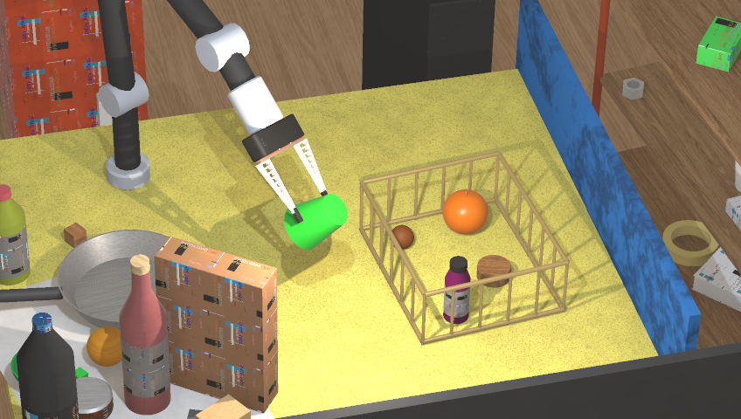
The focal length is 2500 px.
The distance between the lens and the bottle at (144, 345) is 13 feet.
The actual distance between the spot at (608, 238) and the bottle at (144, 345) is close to 3 feet.
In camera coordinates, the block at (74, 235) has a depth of 14 feet.
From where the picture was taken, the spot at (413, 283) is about 14 feet away.
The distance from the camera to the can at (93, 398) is 13 feet.
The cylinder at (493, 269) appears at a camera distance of 14 feet.
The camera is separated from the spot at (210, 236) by 15 feet.
